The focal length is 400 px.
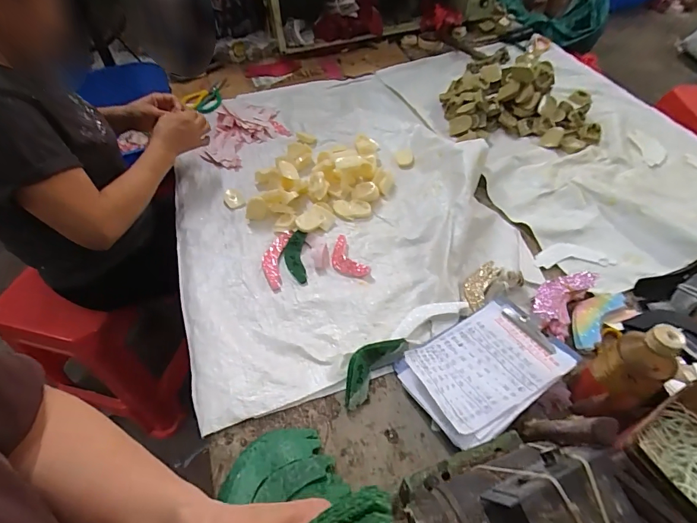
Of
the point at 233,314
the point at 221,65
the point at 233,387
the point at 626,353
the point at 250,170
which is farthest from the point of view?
the point at 221,65

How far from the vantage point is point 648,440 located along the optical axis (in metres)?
0.45

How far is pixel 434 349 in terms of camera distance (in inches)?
23.52

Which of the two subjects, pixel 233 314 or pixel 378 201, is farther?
pixel 378 201

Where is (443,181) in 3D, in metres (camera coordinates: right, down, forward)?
(0.196, -0.165, 0.834)

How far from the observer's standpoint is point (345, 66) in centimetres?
127.2

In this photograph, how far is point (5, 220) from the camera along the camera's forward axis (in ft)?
2.10

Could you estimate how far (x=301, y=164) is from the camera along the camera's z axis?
891 millimetres

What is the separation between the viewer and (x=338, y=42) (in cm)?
126.9

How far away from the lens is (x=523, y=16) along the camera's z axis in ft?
7.75

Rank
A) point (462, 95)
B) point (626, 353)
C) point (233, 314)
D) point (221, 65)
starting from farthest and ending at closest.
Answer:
point (221, 65) → point (462, 95) → point (233, 314) → point (626, 353)

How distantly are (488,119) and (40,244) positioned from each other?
39.41 inches

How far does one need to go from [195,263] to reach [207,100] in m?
0.62

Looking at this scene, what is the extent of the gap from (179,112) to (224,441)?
64.6cm

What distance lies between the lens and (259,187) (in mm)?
886

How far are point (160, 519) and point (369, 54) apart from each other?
1366mm

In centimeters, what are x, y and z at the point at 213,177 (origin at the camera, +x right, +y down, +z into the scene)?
(-30.8, -19.1, 91.9)

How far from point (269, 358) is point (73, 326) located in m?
0.57

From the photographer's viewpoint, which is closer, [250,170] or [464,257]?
[464,257]

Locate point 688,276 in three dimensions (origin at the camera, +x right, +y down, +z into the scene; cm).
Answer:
(59.3, 2.6, 70.3)

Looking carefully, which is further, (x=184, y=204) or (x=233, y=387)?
(x=184, y=204)

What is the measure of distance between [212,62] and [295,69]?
1.118 feet

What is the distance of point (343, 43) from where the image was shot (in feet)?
4.15
